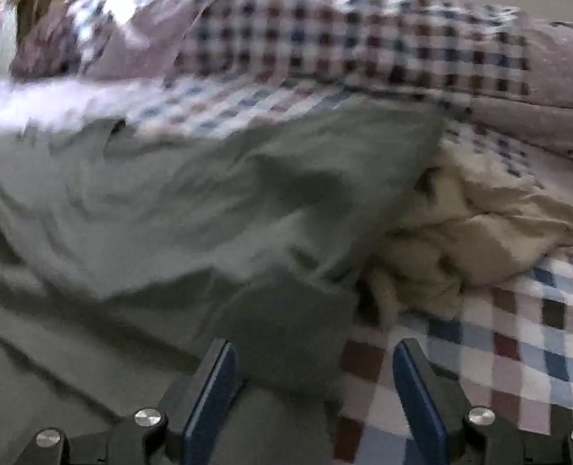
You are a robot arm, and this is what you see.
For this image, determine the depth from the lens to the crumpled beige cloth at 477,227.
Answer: 206 millimetres.
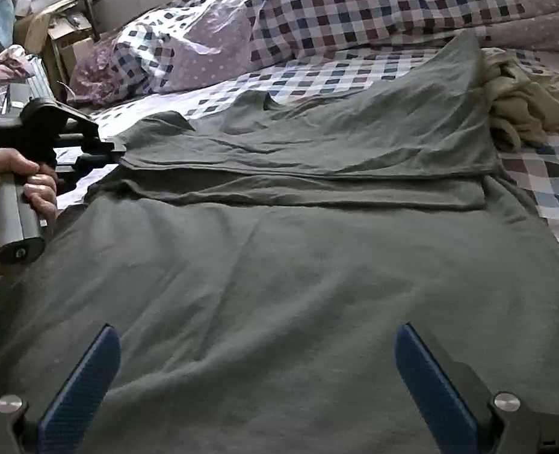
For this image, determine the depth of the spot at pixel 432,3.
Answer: 659 millimetres.
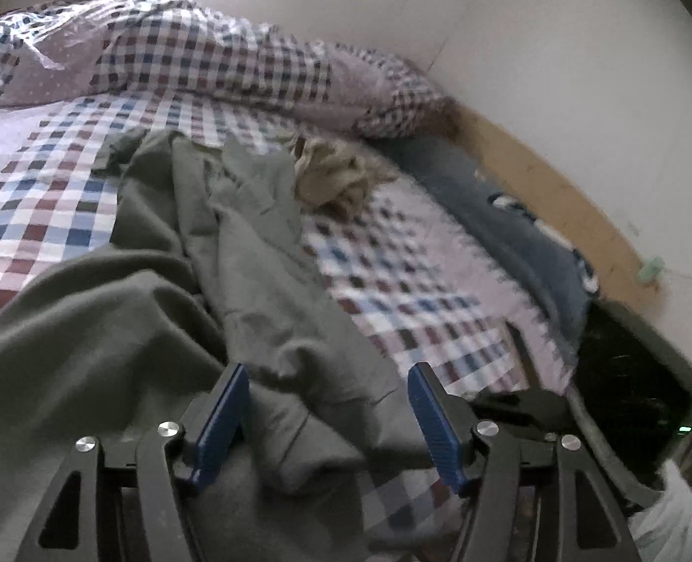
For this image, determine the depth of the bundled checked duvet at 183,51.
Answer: 485 millimetres.
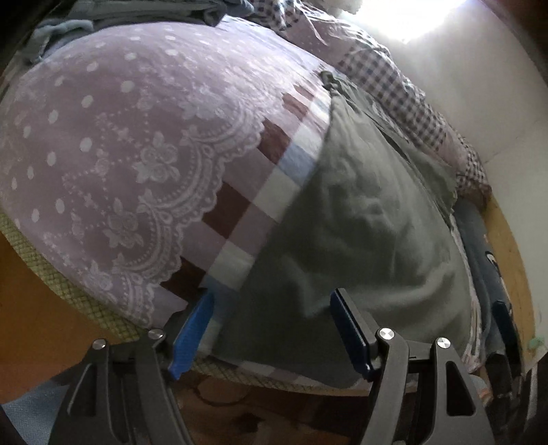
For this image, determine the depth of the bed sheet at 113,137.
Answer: 84 millimetres.
